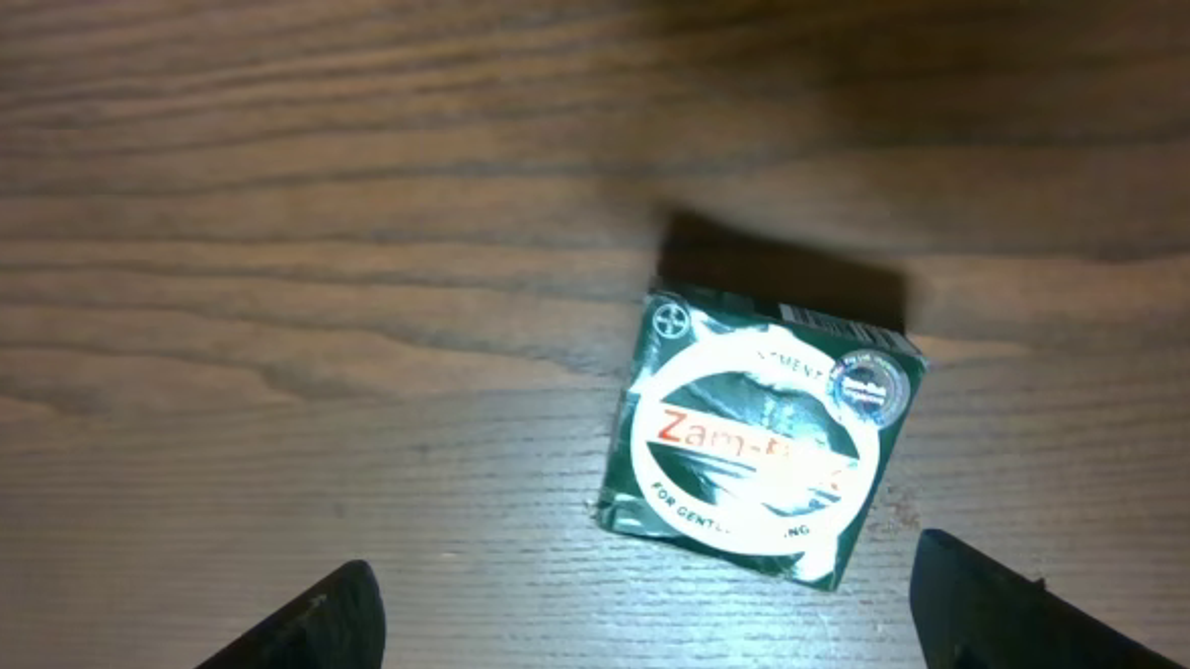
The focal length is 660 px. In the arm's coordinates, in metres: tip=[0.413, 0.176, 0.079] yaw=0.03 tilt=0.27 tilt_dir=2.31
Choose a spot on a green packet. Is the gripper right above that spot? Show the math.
Green packet: at (767, 398)
Going straight down, the gripper lands at: (672, 456)
Gap right in the picture ≈ 0.020 m
Gap up in the picture ≈ 0.015 m
Picture right, in the arm's axes = (cos(yaw), sin(yaw)) = (cos(0.03), sin(0.03)) = (1.000, 0.030)
Picture up, in the arm's axes = (-sin(yaw), cos(yaw)) = (-0.030, 1.000)
Move = gap right × picture right + gap up × picture up = 0.020 × (1.000, 0.030) + 0.015 × (-0.030, 1.000) = (0.020, 0.016) m
Target = tip + move = (0.413, 0.176) + (0.020, 0.016) = (0.433, 0.192) m
Length of the move = √(0.020² + 0.016²) = 0.026 m
Lined up (within 0.02 m)? 0.026 ≥ 0.02, so no
